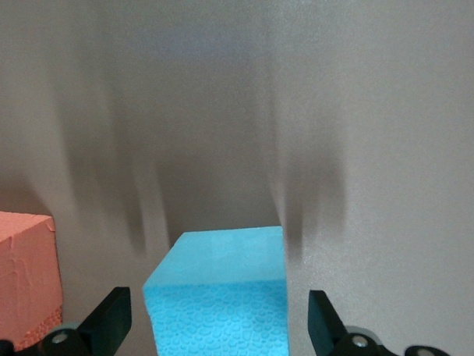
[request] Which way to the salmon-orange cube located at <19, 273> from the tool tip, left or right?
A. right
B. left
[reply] B
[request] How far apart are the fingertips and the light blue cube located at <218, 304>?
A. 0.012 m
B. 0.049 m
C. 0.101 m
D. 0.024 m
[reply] B
